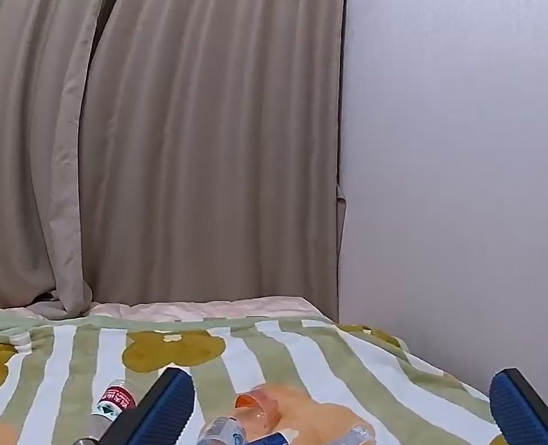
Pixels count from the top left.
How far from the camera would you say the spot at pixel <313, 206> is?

136.0cm

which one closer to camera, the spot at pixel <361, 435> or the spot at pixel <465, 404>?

the spot at pixel <361, 435>

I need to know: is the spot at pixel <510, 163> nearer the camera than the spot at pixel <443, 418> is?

no

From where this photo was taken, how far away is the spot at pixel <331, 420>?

50.8cm

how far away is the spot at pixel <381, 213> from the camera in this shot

109.9cm

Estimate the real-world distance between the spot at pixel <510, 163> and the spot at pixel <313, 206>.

80.8cm

